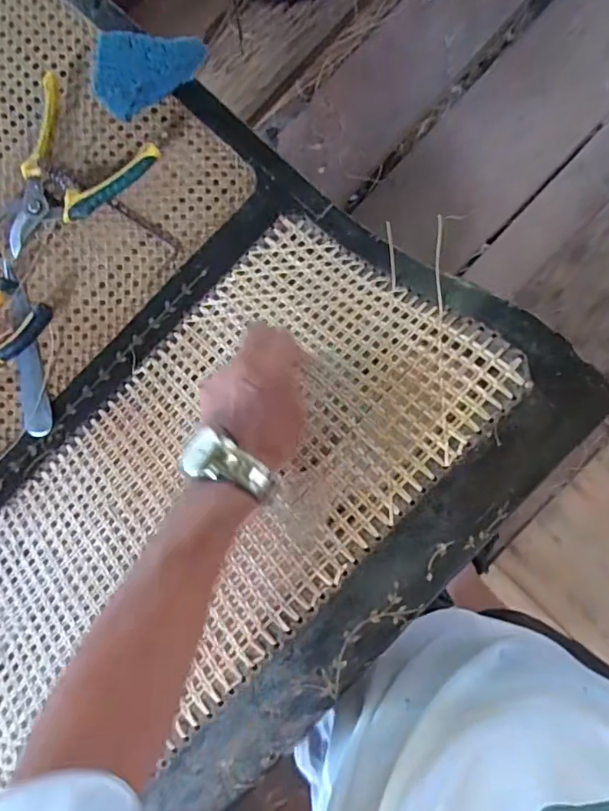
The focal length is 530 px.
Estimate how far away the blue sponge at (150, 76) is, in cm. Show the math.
Edge pixels: (92, 58), (205, 58)
True size parallel to the image plane ~ 11.5 cm
Size in the image = 205 - 92 = 113 px
Distance from the camera = focal length * true size / size in the image = 530 * 11.5 / 113 = 53.9 cm
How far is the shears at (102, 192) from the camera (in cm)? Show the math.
Edge pixels: (49, 71), (12, 263)
True size parallel to the image plane ~ 20.2 cm
Size in the image = sqrt((49 - 12)**2 + (263 - 71)**2) = 196 px
Distance from the camera = focal length * true size / size in the image = 530 * 20.2 / 196 = 54.6 cm
